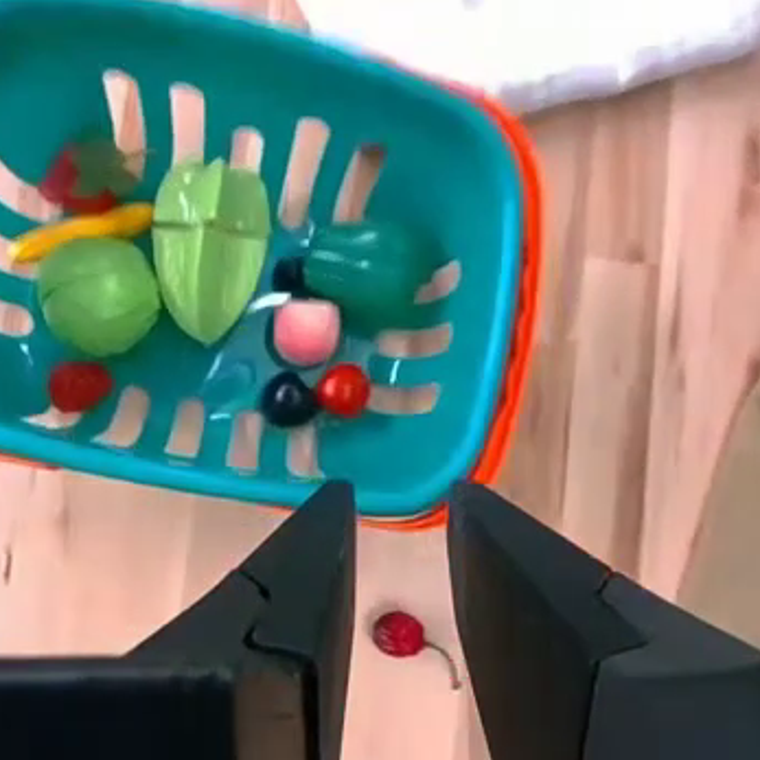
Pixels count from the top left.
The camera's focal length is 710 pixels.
- How wide do my fingers need to spread to hold the pinkish ball seen at column 307, row 318?
[A] 45 mm [B] 114 mm [C] 72 mm [D] 28 mm
- D
- How far is the red cherry seen at column 77, row 386 away from the small dark ball seen at column 288, row 397?
[A] 91 mm [B] 55 mm [C] 20 mm [D] 33 mm
- A
- Estimate how far from the lens the small dark ball seen at column 288, row 397 is.
[A] 172 mm [B] 321 mm
- B
